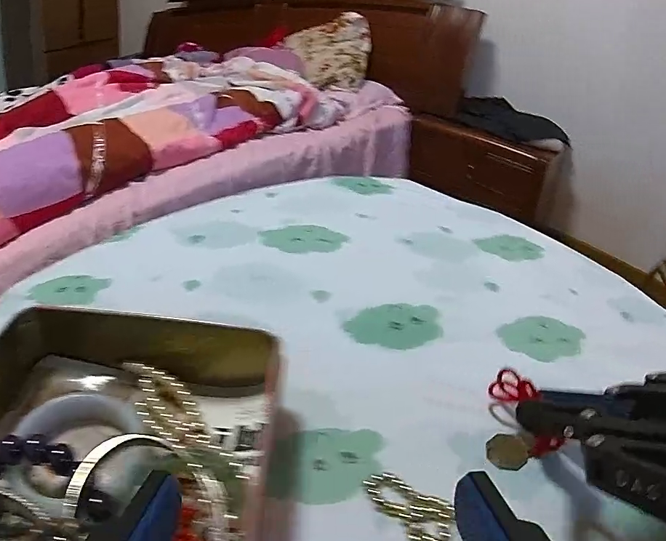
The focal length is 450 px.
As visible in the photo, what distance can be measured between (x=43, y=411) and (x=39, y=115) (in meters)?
1.062

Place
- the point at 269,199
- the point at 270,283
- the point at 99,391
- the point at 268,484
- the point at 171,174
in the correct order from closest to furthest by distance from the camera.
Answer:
the point at 268,484, the point at 99,391, the point at 270,283, the point at 269,199, the point at 171,174

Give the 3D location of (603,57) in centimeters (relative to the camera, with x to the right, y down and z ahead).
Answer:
(104.8, -89.9, 139.4)

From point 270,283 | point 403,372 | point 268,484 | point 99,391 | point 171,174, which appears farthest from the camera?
point 171,174

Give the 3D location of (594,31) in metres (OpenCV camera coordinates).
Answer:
(1.014, -1.003, 1.368)

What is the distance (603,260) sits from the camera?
1710 millimetres

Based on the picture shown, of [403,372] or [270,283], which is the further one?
[270,283]

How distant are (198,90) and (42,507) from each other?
131.3 cm

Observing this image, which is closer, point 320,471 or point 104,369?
point 320,471

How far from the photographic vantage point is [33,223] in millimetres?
695

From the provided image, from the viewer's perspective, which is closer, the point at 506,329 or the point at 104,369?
the point at 104,369

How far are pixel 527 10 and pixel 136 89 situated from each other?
148.8cm

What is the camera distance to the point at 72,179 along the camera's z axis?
76.2 centimetres

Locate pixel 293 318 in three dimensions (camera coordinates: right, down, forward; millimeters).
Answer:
(-26, 31, 287)

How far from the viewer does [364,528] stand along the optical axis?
0.167 metres

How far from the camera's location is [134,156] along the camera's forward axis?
2.888 feet

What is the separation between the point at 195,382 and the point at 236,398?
0.025 m

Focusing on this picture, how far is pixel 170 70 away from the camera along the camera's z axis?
1476 millimetres

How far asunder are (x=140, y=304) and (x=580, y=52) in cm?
185.2

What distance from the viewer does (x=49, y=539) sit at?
0.127m

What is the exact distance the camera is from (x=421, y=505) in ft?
0.583

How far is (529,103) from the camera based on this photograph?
1662 mm

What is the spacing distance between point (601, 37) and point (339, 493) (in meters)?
1.906
